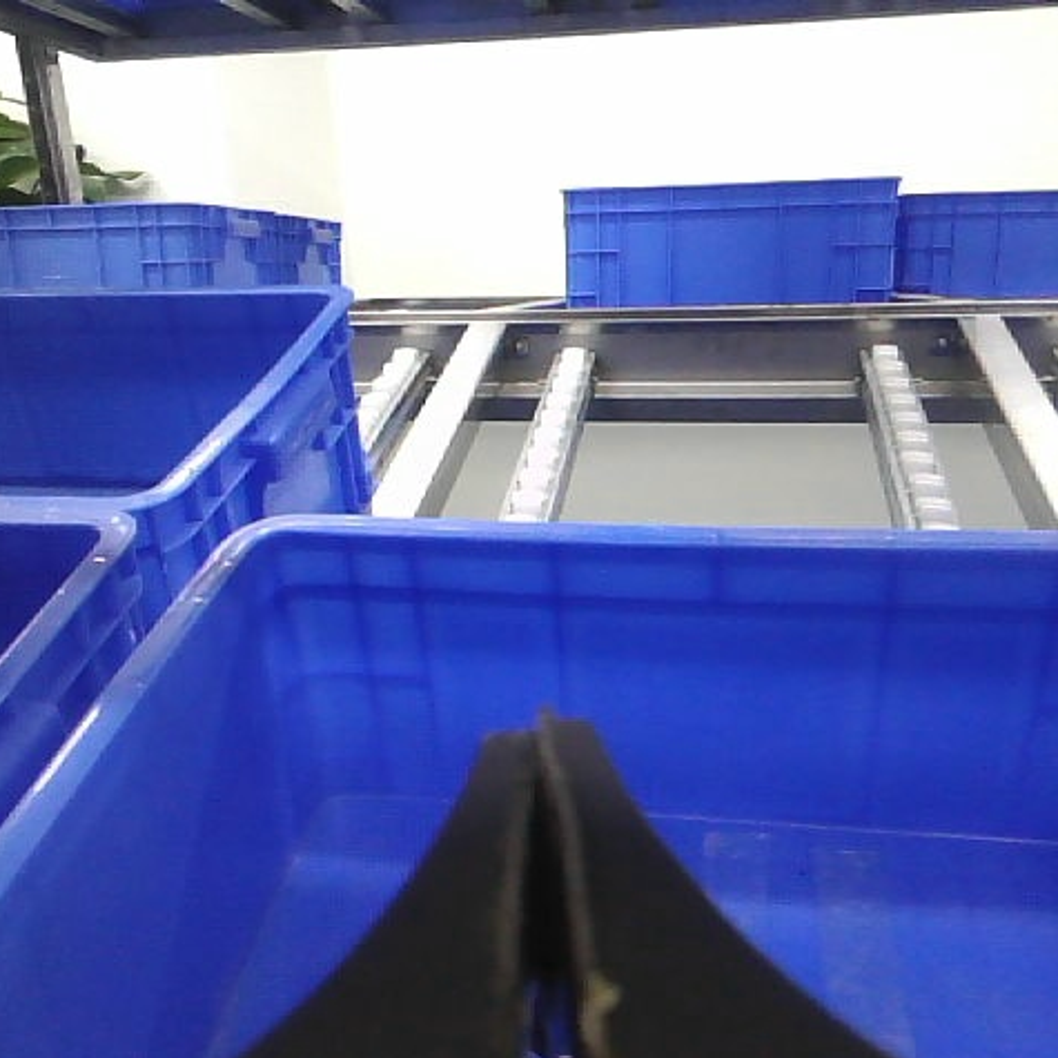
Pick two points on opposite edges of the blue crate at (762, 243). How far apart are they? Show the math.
Actual size ≈ 41.2 cm
Edges: (569, 246), (894, 239)
Size in the image = sqrt((894 - 569)^2 + (246 - 239)^2) = 325 px
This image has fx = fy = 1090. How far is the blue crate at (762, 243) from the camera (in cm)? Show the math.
Depth = focal length * actual size / size in the image = 1090 * 41.2 / 325 = 138.2 cm
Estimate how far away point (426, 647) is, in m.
0.507
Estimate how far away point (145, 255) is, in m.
1.483
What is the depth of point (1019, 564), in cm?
44.0
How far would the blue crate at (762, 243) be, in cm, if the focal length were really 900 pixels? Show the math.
Depth = focal length * actual size / size in the image = 900 * 41.2 / 325 = 114.1 cm
